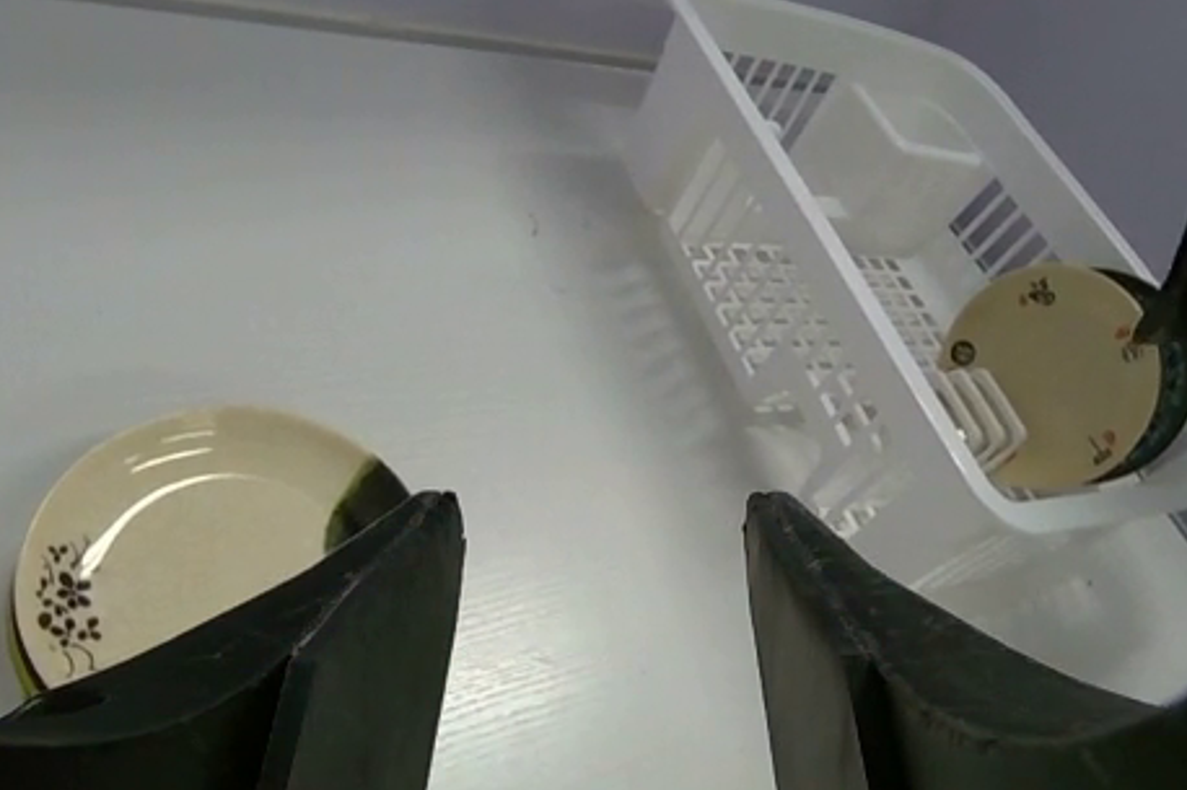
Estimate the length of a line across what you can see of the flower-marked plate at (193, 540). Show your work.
Physical size: about 13.5 cm
Edges: (13, 601), (342, 437)
Size in pixels = sqrt((342 - 13)^2 + (601 - 437)^2) = 368 px
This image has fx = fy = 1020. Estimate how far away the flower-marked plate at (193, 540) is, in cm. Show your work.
Depth = focal length * physical size / size in pixels = 1020 * 13.5 / 368 = 37.4 cm
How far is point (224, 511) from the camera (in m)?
0.415
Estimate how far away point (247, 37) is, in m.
0.648
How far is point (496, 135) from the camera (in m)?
0.701
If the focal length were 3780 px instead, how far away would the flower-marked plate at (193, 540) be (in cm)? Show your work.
Depth = focal length * physical size / size in pixels = 3780 * 13.5 / 368 = 138.7 cm
